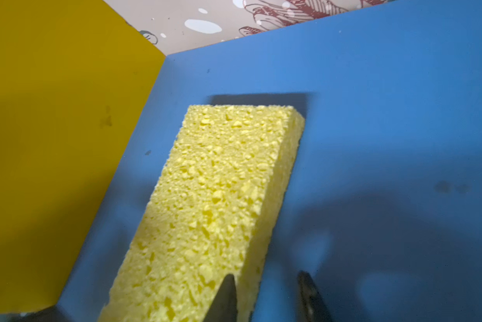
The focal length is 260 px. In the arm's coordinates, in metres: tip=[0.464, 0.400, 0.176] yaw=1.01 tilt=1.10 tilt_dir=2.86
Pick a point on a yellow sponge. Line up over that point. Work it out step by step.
Yellow sponge: at (203, 232)
Going straight down, the gripper lands at: (286, 289)
Error right in the image ≈ -0.032 m
Error up in the image ≈ 0.020 m
Image right, in the arm's axes = (cos(yaw), sin(yaw)) = (cos(1.01), sin(1.01)) = (0.532, 0.847)
Image up, in the arm's axes = (-sin(yaw), cos(yaw)) = (-0.847, 0.532)
Move = error right × image right + error up × image up = -0.032 × (0.532, 0.847) + 0.020 × (-0.847, 0.532) = (-0.034, -0.016) m
Target = tip + move = (0.464, 0.400) + (-0.034, -0.016) = (0.430, 0.384) m
Distance to move = √((-0.034)² + (-0.016)²) = 0.038 m
Lined up to begin with (within 0.02 m)? 0.038 ≥ 0.02, so no
